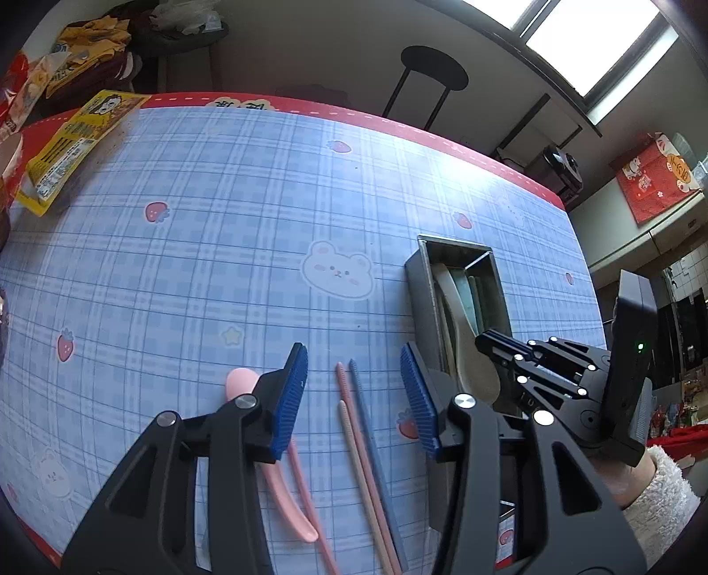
> Under 10 centimeters from the camera, the tablecloth at (221, 212)? Answer yes or no.
no
> Under 40 centimeters from the camera, the black stool at (435, 65)? Answer yes or no.
no
> Under 7 centimeters from the camera, the pink spoon at (275, 469)? Answer yes or no.
no
> Under 40 centimeters from the camera, the steel utensil tray at (418, 283)? Answer yes or no.
yes
> Under 70 centimeters from the camera, pixel (362, 143)? Answer yes or no.
yes
> Under 20 centimeters from the camera, pixel (282, 136)? Answer yes or no.
no
